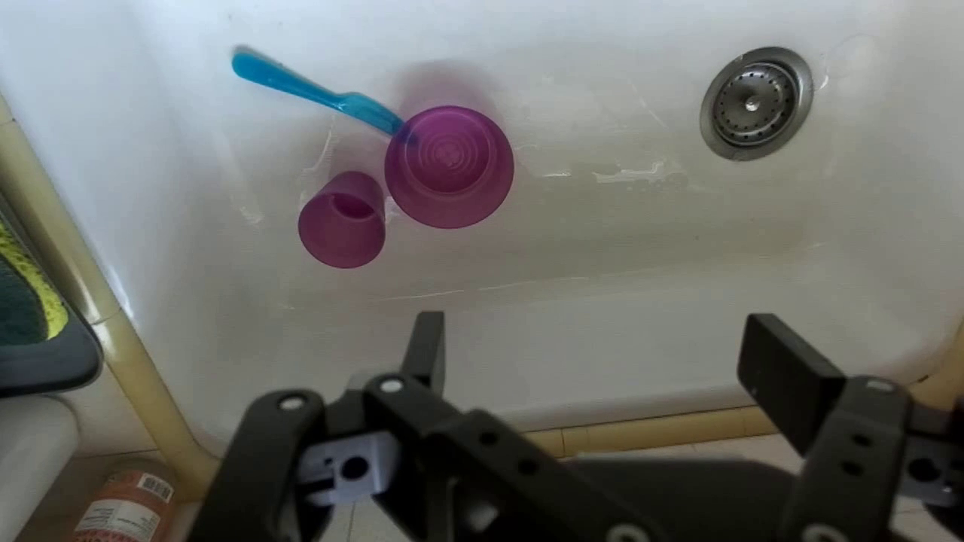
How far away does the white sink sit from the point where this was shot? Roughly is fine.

58 centimetres

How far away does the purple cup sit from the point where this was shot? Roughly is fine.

53 centimetres

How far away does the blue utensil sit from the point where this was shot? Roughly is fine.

50 centimetres

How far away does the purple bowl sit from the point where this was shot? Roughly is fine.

55 centimetres

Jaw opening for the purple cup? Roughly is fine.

8 centimetres

